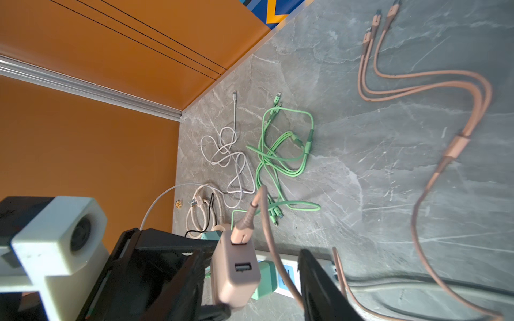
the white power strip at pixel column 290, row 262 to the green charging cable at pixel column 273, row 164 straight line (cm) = 16.6
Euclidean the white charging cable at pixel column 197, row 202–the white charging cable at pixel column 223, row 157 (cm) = 15.6
